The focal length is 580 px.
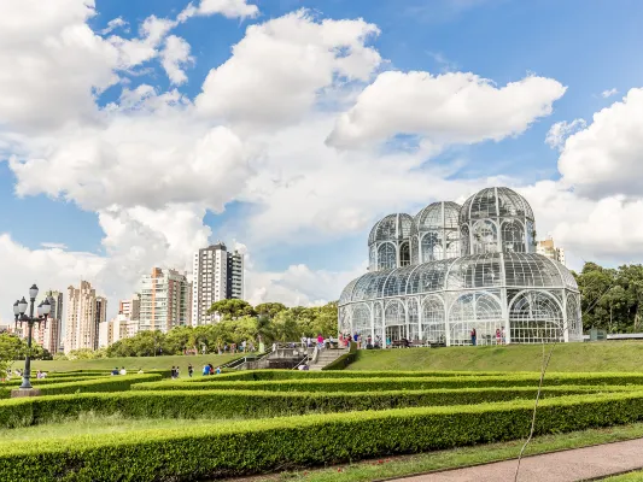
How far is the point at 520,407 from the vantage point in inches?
488

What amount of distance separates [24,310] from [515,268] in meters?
29.5

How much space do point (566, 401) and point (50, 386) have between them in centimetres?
1812

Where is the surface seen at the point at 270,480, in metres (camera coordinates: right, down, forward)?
(-0.83, 3.93, 9.53)

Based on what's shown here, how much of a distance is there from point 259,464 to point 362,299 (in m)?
37.4

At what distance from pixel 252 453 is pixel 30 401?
9986mm

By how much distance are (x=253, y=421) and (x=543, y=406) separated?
6.34 metres

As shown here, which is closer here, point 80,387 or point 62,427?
point 62,427

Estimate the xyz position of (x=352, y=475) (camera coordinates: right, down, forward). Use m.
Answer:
(0.50, 3.74, 9.29)

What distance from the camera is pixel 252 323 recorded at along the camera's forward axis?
7121 cm

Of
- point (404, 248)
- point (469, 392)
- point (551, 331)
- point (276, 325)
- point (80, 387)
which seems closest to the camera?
point (469, 392)

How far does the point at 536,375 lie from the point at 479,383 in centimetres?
301

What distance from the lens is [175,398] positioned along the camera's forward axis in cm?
1694

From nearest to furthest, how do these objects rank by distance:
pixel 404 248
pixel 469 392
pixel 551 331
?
pixel 469 392, pixel 551 331, pixel 404 248

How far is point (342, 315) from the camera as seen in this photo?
5024cm

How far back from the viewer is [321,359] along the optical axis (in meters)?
37.7

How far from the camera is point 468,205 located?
154 ft

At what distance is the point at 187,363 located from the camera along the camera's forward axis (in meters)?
45.6

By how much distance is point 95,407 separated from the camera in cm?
1712

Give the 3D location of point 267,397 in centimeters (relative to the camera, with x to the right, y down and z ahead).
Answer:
(-148, 426, 1583)

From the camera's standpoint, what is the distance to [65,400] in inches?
678

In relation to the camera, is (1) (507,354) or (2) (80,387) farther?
(1) (507,354)

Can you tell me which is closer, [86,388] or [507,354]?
[86,388]
